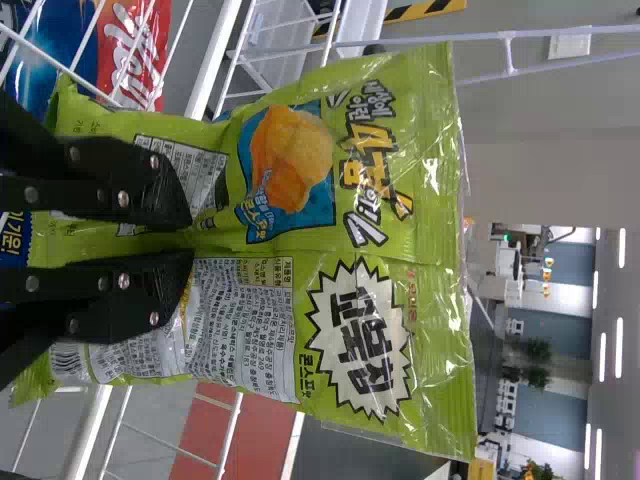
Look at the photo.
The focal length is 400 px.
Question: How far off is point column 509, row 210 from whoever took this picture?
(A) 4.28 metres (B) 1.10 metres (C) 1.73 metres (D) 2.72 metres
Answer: C

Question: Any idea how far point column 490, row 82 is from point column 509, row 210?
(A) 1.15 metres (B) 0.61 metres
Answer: B

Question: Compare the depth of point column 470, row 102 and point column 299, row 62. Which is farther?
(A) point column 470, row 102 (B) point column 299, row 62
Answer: B

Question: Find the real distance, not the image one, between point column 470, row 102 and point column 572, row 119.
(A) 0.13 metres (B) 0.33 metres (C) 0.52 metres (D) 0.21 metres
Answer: B

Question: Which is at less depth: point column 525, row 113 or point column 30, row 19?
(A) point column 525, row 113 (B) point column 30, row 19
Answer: B

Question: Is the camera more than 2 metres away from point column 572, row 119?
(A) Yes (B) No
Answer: B

